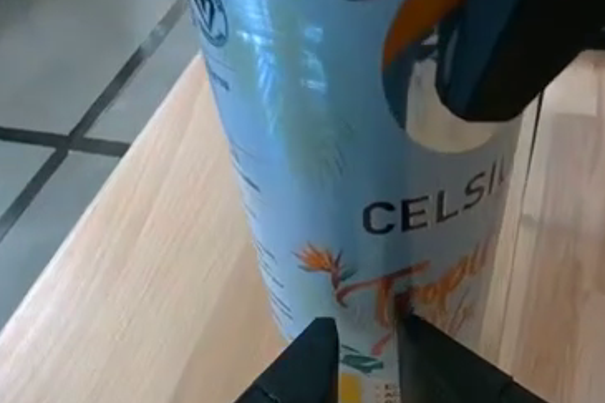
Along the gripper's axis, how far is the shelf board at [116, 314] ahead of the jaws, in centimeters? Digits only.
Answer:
9.9
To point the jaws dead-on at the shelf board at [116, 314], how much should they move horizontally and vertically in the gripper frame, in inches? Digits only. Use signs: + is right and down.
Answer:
[-3.6, 1.7]
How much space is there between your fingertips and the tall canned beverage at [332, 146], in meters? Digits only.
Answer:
0.045
